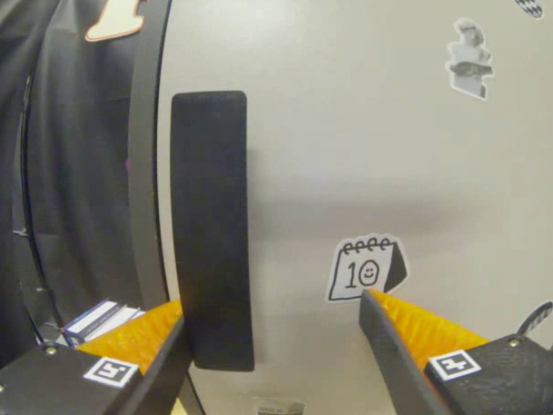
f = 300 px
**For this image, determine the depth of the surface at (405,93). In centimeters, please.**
It's roughly 13.5 cm from the lens.

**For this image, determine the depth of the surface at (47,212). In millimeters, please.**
I'd say 567 mm.

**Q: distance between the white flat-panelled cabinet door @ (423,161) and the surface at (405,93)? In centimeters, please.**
Approximately 4.2 cm.

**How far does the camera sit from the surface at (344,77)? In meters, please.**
It's about 0.133 m away.

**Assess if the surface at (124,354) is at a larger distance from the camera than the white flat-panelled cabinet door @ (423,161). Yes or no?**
no

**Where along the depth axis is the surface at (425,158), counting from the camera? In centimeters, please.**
Approximately 13.9 cm.

